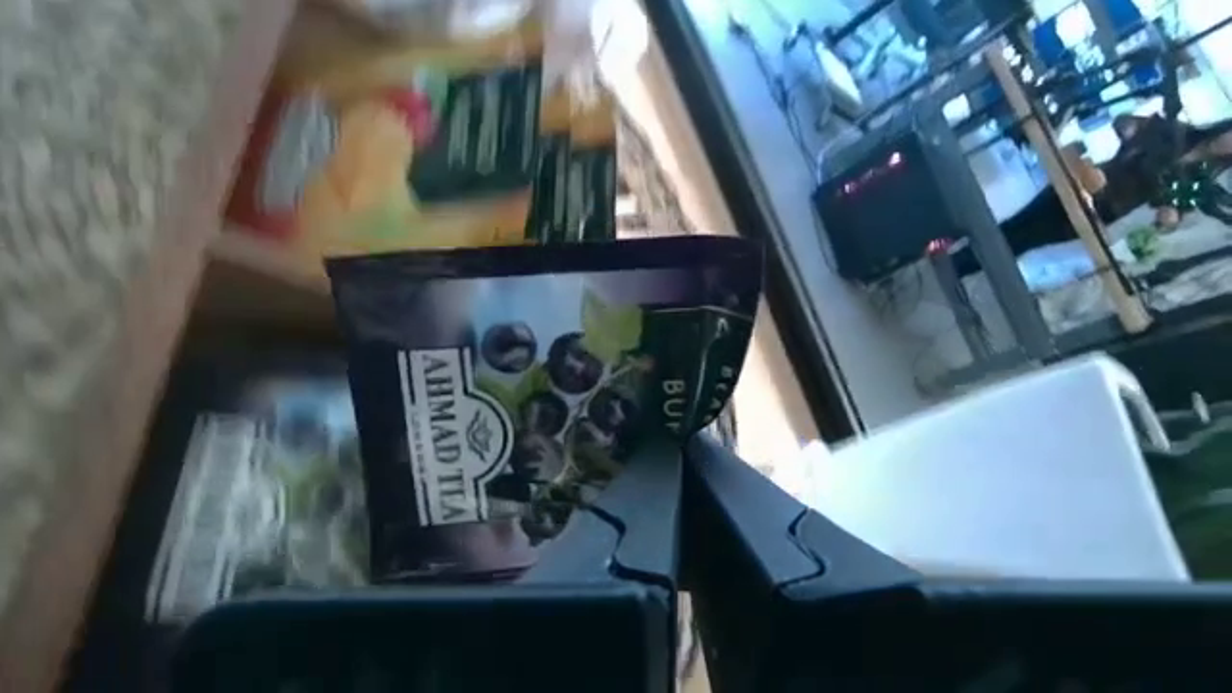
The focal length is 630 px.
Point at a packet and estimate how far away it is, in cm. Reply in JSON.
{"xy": [545, 355], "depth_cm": 10.1}
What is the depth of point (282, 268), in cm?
13.1
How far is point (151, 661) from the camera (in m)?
0.115
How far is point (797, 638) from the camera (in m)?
0.055
